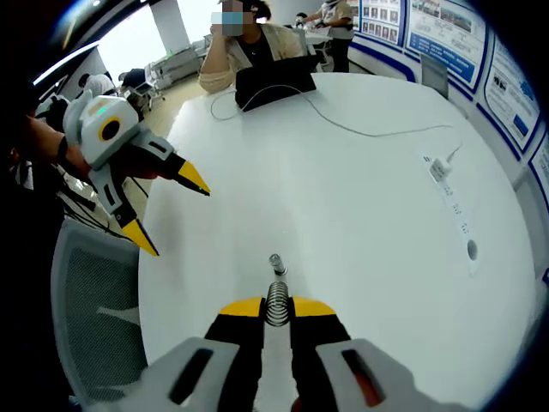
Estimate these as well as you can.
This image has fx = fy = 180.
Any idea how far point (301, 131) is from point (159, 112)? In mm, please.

About 3037 mm, straight-line.

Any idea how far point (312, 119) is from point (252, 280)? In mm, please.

About 336 mm, straight-line.

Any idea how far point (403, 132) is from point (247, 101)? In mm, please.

About 388 mm, straight-line.

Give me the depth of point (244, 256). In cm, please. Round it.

Point (244, 256) sits about 23 cm away.

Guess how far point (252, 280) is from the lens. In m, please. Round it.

0.21 m, roughly.

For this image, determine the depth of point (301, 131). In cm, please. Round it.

About 33 cm.

